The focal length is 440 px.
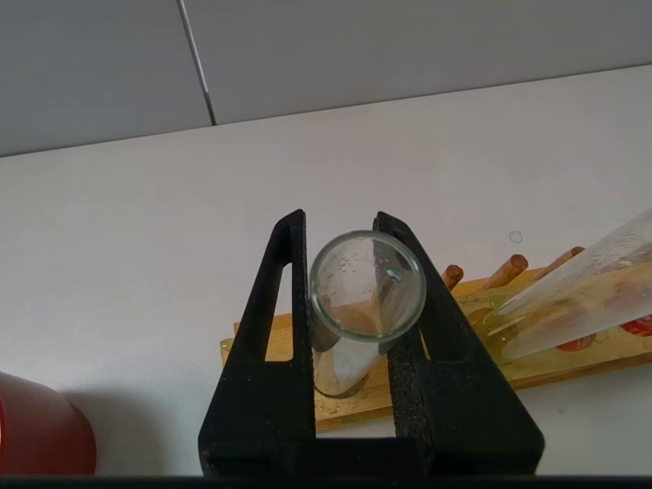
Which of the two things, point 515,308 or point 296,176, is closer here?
point 515,308

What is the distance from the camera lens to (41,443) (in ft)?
0.553

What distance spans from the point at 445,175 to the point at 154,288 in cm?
21.2

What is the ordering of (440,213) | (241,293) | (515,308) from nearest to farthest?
(515,308)
(241,293)
(440,213)

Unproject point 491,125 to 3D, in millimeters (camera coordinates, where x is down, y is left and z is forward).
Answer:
(-90, -125, 338)

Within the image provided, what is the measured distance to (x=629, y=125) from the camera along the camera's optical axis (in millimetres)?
341

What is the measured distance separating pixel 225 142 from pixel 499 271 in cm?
21.6

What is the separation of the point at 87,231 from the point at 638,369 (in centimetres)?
34.9

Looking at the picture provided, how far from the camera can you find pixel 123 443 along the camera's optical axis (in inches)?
9.02

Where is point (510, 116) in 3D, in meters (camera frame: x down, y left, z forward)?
(-0.099, -0.141, 0.342)

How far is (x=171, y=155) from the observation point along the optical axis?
0.317 metres

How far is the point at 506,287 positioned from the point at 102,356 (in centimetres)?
22.1

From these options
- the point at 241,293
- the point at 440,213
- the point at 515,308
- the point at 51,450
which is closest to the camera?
the point at 515,308

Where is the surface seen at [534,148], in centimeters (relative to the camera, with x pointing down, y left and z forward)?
(-7.1, -15.3, 32.9)

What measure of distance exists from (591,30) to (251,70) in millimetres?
247

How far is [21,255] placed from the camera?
277mm

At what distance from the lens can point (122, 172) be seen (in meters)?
0.309

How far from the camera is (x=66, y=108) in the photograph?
28.4cm

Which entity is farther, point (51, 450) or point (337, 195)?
point (337, 195)

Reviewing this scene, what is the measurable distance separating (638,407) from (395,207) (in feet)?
0.582

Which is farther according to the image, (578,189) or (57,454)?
(578,189)

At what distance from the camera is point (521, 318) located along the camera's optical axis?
0.133 metres

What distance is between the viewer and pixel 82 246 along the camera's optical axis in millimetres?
281
